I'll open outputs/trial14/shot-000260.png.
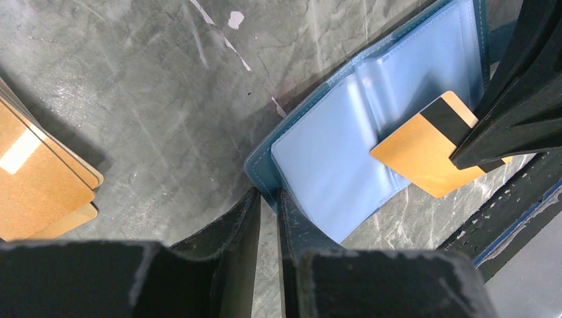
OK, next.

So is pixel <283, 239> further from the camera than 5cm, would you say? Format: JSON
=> {"value": true}
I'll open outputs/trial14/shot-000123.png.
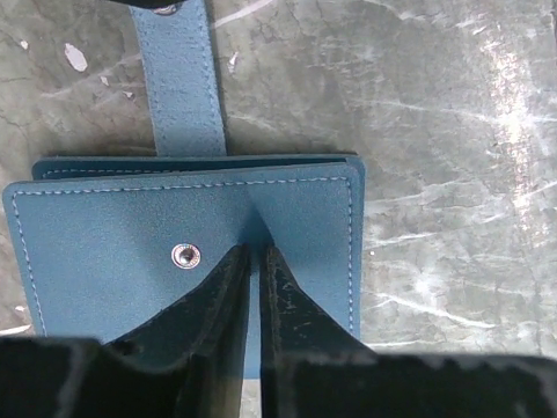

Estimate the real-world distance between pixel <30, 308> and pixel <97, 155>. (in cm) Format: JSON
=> {"value_cm": 5}
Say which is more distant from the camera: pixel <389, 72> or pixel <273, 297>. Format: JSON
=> {"value": "pixel <389, 72>"}
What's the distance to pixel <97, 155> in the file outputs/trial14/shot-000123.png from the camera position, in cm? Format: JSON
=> {"value_cm": 16}
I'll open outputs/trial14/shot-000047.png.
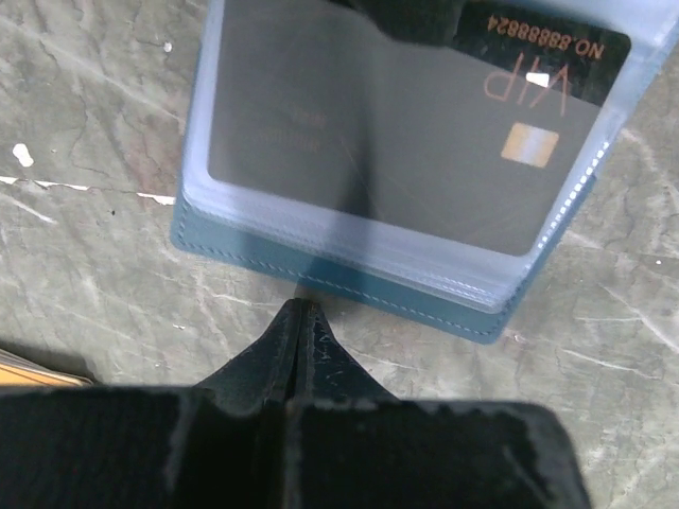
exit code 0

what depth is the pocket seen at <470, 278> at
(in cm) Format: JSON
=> {"value_cm": 13}
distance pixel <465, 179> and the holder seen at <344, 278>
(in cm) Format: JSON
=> {"value_cm": 4}
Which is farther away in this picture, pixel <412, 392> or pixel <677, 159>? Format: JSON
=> {"value": "pixel <412, 392>"}
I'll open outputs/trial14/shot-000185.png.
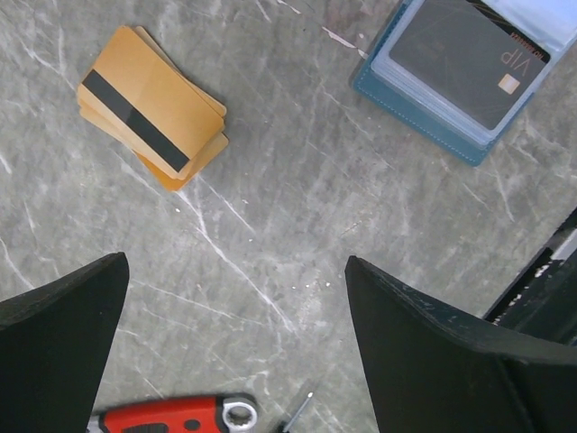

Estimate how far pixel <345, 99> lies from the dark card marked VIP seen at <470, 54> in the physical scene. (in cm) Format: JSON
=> {"value_cm": 8}
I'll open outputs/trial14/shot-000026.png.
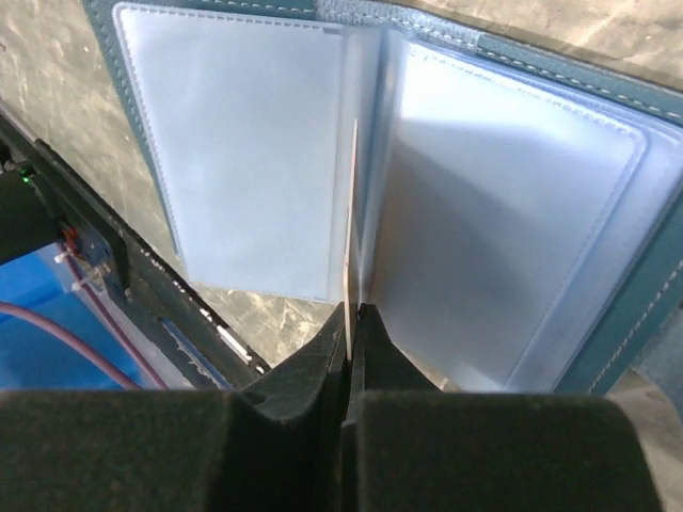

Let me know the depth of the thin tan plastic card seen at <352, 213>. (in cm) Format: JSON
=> {"value_cm": 13}
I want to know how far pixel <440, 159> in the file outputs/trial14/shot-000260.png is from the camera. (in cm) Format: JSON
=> {"value_cm": 18}
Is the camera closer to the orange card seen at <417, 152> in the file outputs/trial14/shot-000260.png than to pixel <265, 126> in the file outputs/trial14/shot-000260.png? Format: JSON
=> {"value": false}
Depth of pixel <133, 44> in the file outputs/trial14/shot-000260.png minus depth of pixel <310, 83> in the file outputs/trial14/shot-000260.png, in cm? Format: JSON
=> {"value_cm": -4}
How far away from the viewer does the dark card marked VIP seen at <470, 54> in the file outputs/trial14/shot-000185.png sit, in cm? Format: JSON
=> {"value_cm": 25}
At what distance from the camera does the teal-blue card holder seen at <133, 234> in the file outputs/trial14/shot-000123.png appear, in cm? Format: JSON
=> {"value_cm": 15}
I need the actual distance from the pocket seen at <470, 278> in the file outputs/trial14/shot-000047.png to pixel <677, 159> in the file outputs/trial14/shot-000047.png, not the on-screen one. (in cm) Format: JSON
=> {"value_cm": 6}
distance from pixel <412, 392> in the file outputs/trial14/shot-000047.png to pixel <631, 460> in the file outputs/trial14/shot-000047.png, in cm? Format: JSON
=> {"value_cm": 8}
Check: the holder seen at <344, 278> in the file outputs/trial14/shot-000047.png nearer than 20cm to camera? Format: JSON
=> {"value": true}
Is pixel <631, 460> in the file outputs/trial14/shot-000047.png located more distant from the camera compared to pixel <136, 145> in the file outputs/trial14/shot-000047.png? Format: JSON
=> {"value": true}
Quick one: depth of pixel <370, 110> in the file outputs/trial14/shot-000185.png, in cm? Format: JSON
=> {"value_cm": 27}
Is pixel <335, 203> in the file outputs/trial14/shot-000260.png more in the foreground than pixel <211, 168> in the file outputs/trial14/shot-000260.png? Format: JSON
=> {"value": false}
